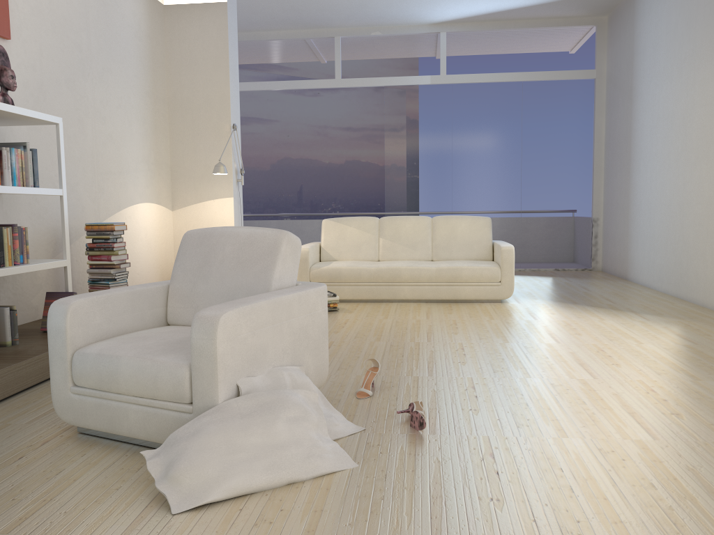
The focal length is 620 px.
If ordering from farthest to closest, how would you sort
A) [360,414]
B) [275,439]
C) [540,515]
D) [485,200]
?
1. [485,200]
2. [360,414]
3. [275,439]
4. [540,515]

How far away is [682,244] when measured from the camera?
6.14 metres

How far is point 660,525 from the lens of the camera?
5.93 ft

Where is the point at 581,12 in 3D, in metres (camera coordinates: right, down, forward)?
(3.08, -3.49, 8.48)

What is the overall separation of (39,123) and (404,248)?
377 cm

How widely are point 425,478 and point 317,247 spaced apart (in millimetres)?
4708

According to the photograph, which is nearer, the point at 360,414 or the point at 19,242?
the point at 360,414

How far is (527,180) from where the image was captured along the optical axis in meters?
9.01

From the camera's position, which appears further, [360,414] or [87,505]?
[360,414]

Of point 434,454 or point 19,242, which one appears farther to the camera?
point 19,242

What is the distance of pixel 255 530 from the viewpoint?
1.81m

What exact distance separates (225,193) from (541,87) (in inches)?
193

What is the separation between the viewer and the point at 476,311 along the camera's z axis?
5.59 metres

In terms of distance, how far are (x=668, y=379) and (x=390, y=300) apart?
319 centimetres

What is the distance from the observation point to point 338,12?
27.3ft

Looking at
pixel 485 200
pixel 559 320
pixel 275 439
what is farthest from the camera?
pixel 485 200

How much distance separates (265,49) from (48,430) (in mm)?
8283

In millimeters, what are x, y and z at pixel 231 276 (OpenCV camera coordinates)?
(-587, 41, 2898)

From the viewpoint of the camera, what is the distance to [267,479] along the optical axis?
81.4 inches

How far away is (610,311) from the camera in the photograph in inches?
218

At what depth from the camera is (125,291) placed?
2.85 meters

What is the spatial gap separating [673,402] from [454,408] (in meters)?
1.05

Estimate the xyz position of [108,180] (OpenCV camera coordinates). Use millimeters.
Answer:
(-2223, -783, 5531)
